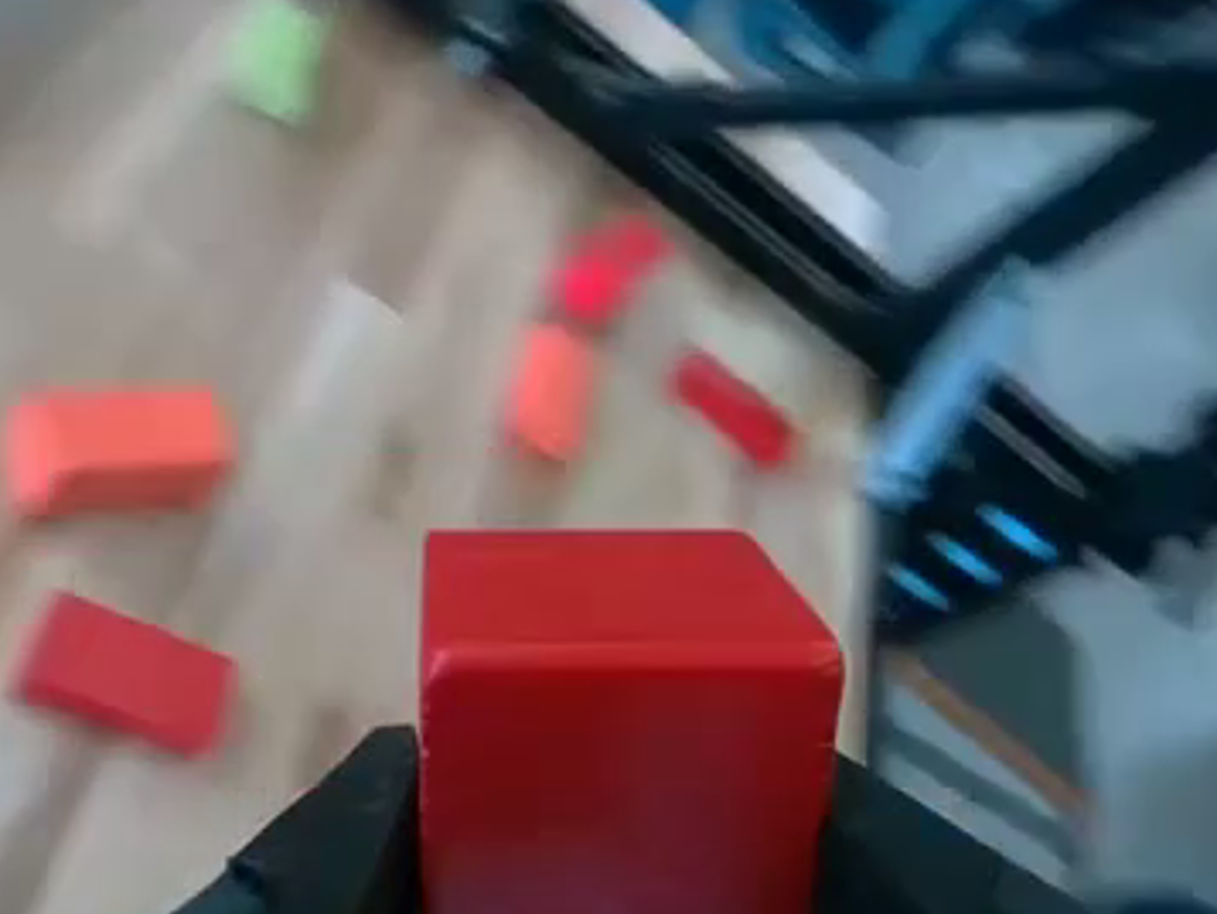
With respect to the orange cube at (557, 366), what is the relative position of the orange block at (110, 448) along the camera's left/right, up/down and forward/back axes? (Unit: cm) A rough figure will do. Use signs: + is right and up and forward. -15, -6, -17
Is the orange block at (110, 448) too wide for the fingers, given they open to 2 centimetres? yes
From the camera's view, compared with the orange block at (110, 448), is the red cube at (632, 653) right or left? right
does moving the orange cube at (557, 366) to the red cube at (632, 653) mean bringing it closer to the camera or farther from the camera? closer
